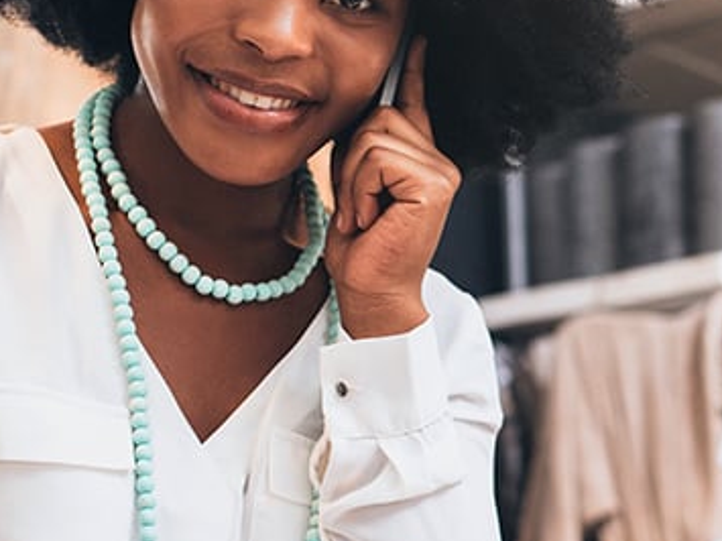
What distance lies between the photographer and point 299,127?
131cm

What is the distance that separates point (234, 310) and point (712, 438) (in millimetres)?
1500

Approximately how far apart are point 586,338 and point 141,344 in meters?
1.63

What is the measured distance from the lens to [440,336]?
1.39m

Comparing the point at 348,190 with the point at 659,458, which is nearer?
the point at 348,190

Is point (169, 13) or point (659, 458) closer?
point (169, 13)

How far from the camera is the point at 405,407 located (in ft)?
4.23

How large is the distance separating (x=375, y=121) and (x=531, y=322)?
1.73 metres

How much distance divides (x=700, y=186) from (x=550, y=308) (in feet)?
0.87

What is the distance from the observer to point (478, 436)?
54.1 inches

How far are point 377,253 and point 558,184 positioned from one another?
6.12 ft

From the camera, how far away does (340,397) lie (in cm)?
129

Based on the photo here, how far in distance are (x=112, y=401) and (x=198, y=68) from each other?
19cm

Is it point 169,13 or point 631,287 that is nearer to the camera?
point 169,13

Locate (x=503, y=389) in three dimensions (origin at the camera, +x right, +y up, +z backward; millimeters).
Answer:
(186, -155, -2939)

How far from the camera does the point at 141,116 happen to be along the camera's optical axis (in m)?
1.39

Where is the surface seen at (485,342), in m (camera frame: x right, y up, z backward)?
(0.08, -0.05, -1.41)

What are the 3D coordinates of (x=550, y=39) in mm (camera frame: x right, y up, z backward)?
(122, 150, -1453)

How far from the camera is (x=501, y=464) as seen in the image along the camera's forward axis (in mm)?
2944

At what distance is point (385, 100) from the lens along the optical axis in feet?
4.68

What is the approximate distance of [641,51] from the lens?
3226 millimetres
